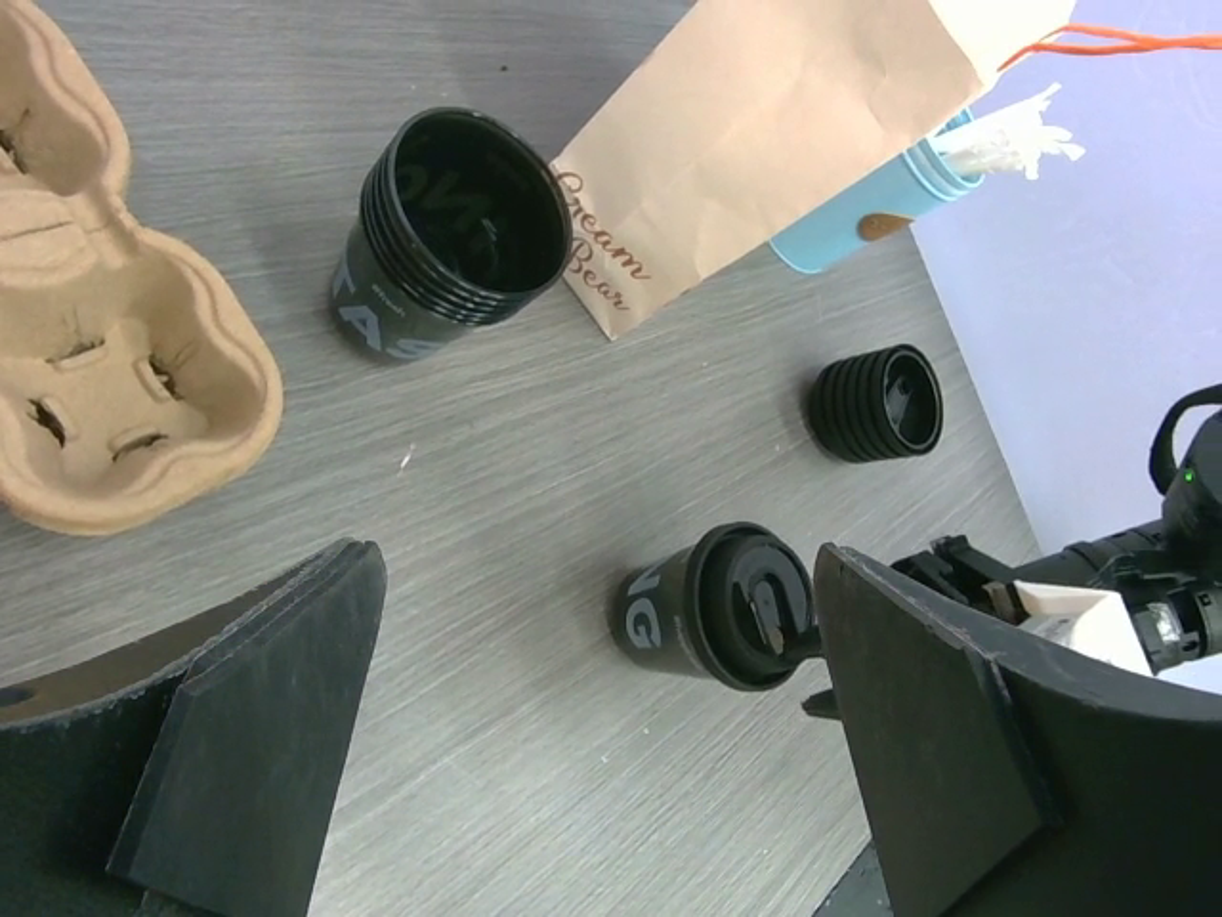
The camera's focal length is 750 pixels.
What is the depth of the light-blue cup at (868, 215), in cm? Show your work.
Real size ≈ 15.0 cm
Opposite edges: (791, 265), (945, 166)
Apparent size = √((945 − 791)² + (265 − 166)²) = 183 px
Depth = focal length × real size ÷ apparent size = 750 × 15.0 ÷ 183 = 61.5 cm
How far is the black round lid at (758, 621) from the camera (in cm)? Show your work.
Real size ≈ 7.9 cm
Opposite edges: (758, 530), (758, 682)
Apparent size = 682 − 530 = 152 px
Depth = focal length × real size ÷ apparent size = 750 × 7.9 ÷ 152 = 39.0 cm
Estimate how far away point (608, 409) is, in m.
0.499
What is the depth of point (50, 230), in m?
0.271
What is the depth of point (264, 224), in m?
0.387
